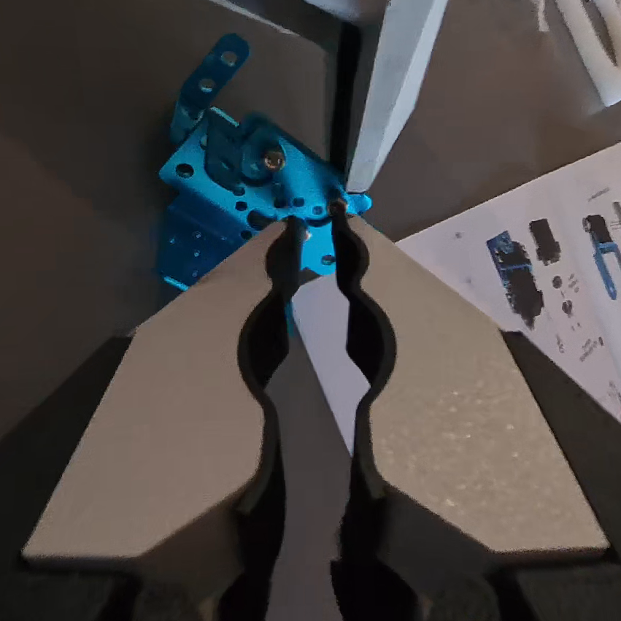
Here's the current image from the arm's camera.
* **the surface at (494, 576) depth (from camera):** 64 millimetres
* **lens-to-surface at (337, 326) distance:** 187 millimetres
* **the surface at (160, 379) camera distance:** 89 millimetres
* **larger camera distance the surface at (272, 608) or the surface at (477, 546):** the surface at (272, 608)
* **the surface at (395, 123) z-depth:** 138 millimetres
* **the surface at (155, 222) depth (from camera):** 151 millimetres
